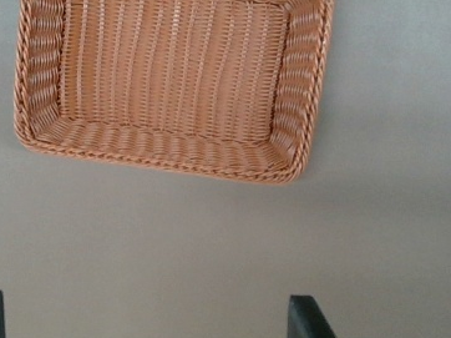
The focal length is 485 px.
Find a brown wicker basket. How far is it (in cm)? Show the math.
Location: (36, 58)
Edge pixels: (17, 37), (321, 81)
Size in pixels = √((321 − 17)² + (81 − 37)²) = 307 px
Physical size ≈ 34.4 cm
Distance = focal length × physical size / size in pixels = 485 × 34.4 / 307 = 54.3 cm
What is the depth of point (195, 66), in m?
0.60
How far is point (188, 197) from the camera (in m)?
0.63
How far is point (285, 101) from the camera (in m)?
0.59
